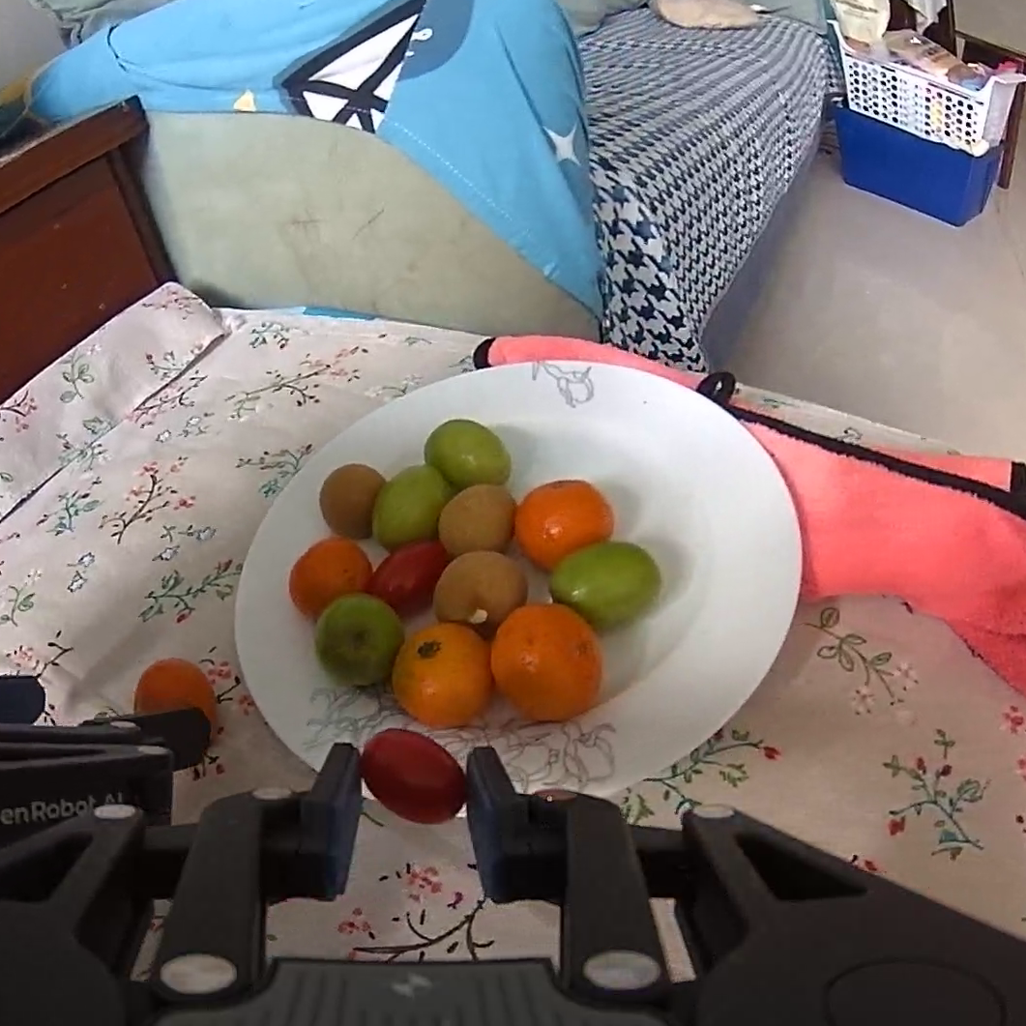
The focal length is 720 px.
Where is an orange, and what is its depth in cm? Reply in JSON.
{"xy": [544, 660], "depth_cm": 20.1}
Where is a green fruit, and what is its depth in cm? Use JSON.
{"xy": [609, 582], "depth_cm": 21.4}
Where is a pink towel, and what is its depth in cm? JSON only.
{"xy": [948, 534], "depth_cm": 18.9}
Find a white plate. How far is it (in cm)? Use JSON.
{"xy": [695, 490], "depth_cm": 25.1}
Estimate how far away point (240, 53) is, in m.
0.328
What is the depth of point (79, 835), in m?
0.081
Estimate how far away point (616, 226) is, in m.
0.399
